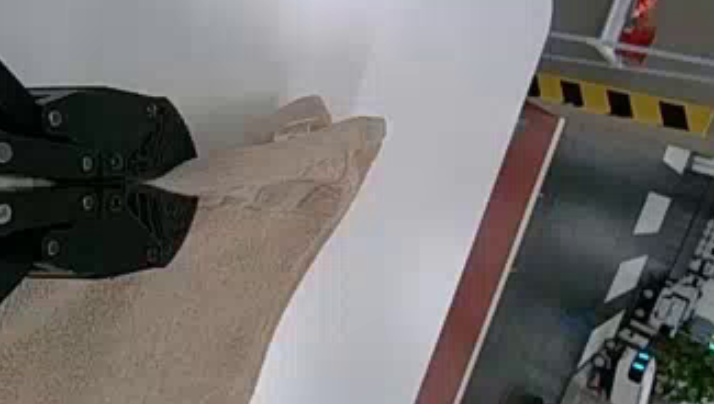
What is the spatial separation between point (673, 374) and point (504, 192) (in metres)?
6.783

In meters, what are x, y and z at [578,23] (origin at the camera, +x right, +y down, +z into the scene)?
(0.901, -0.728, 1.891)

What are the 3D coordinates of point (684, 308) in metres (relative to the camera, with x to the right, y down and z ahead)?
(5.543, 1.803, 8.048)

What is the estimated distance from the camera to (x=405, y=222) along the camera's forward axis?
1.343 feet

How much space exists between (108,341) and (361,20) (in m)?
0.225

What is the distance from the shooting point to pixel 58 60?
0.626 feet

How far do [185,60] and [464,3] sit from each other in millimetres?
226

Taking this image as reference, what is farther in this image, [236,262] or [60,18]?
[236,262]

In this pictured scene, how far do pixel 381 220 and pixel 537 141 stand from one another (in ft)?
8.410

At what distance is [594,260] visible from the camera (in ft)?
15.671

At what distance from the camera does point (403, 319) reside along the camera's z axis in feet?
1.533

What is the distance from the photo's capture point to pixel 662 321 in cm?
806.0

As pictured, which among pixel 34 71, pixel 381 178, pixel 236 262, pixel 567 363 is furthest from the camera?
pixel 567 363

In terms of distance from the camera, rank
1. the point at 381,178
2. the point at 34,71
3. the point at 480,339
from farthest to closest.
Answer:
the point at 480,339 → the point at 381,178 → the point at 34,71

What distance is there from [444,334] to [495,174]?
2.567 metres

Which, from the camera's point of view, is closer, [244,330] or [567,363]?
[244,330]

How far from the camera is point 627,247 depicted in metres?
5.777

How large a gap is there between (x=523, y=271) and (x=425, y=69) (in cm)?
330.4

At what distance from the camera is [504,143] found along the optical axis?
19.19 inches

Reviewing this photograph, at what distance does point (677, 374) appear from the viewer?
738.5cm

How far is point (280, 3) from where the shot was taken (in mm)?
252

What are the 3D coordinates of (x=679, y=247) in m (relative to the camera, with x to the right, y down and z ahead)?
(6.433, 0.895, 9.426)
